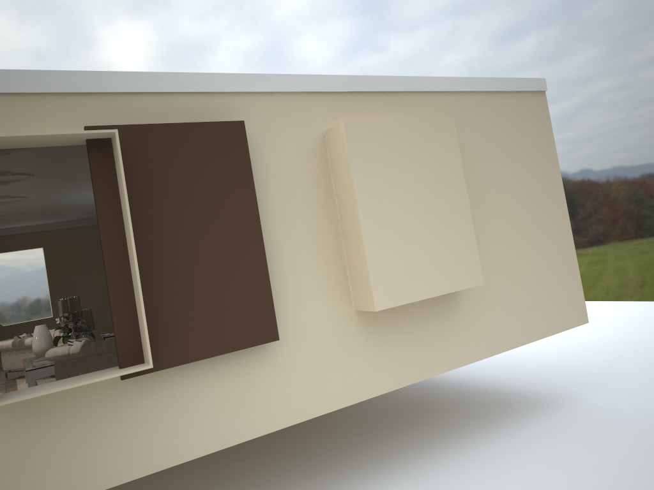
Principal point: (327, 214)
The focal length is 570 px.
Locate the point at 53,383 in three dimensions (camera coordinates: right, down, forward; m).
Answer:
(-1.50, 0.93, 3.11)

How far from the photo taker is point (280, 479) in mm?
4741

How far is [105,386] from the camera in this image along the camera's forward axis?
3.27m

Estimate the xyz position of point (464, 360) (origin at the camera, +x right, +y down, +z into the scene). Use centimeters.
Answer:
(112, 119, 462)

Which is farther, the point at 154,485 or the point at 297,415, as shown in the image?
the point at 154,485

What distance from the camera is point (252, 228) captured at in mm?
3705

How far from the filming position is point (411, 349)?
4.37m

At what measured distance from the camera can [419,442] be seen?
5.04 m

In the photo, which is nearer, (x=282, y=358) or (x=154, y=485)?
(x=282, y=358)

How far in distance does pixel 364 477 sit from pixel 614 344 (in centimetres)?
441

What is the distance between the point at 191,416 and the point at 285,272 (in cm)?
110

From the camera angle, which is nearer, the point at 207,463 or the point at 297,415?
the point at 297,415

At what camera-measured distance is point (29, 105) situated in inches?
128

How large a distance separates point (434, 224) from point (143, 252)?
2.12m

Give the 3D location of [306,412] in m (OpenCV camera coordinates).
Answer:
(-0.14, 1.35, 3.87)

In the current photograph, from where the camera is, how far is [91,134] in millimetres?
3194

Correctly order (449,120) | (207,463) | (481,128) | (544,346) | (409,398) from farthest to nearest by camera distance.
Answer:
(544,346) > (409,398) > (207,463) > (481,128) > (449,120)

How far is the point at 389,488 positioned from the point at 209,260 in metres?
2.25

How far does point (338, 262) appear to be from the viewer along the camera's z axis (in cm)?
414

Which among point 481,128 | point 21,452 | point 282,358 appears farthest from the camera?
point 481,128

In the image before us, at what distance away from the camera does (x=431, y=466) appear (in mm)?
4505

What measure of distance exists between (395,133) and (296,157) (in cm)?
77

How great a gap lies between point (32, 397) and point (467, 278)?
3020 mm
